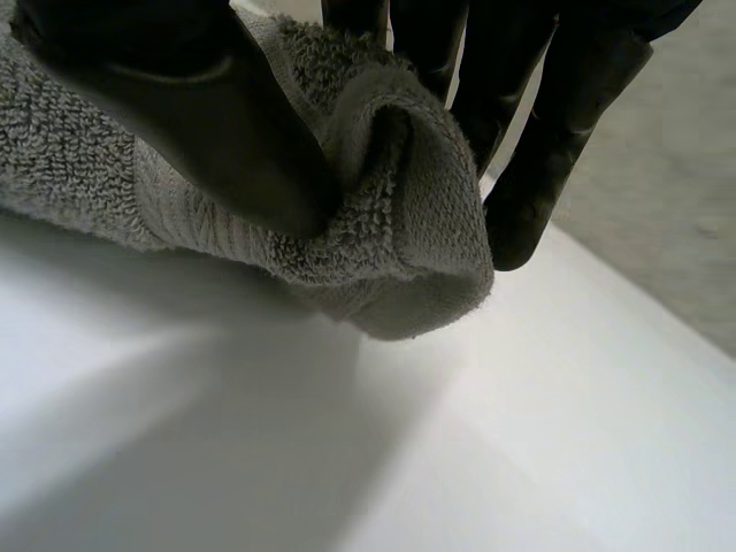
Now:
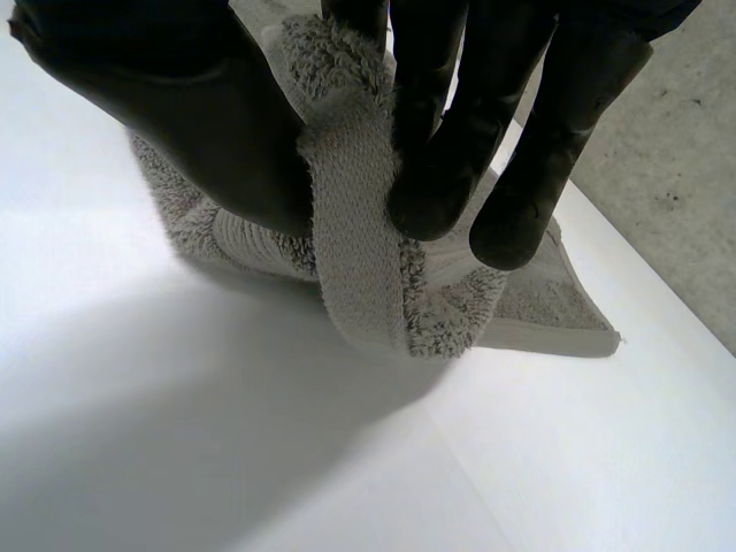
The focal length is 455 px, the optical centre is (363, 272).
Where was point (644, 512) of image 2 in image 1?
[609, 424]
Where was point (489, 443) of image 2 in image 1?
[477, 395]
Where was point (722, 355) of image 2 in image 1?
[629, 288]
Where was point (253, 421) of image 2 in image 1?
[281, 420]
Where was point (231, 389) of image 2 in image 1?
[252, 396]
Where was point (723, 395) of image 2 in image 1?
[638, 319]
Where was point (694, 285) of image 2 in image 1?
[593, 234]
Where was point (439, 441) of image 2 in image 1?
[438, 402]
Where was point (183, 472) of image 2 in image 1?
[235, 477]
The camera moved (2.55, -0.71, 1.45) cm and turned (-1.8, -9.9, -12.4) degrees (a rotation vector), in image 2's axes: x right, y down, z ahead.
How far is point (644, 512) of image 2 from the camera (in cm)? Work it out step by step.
Same point in image 1: (609, 424)
Lens distortion: small
Without the rotation = (609, 424) rotated by (1.8, 9.9, 12.4) degrees = (674, 487)
Parallax in x = 674 − 644 = 30 px
Pixels from centre = 674 − 363 = 311 px
Depth = (focal length × move right − pixels from centre × move ahead) / parallax = (455 × 2.55 − 311 × 1.45) / 30 = (1160.25 − 450.95) / 30 = 709.3 / 30 = 23.6 cm
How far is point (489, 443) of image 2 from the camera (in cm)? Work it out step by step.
Same point in image 1: (477, 395)
Lens distortion: small
Without the rotation = (477, 395) rotated by (1.8, 9.9, 12.4) degrees = (533, 417)
Parallax in x = 533 − 489 = 44 px
Pixels from centre = 533 − 363 = 170 px
Depth = (focal length × move right − pixels from centre × move ahead) / parallax = (455 × 2.55 − 170 × 1.45) / 44 = (1160.25 − 246.5) / 44 = 913.75 / 44 = 20.8 cm
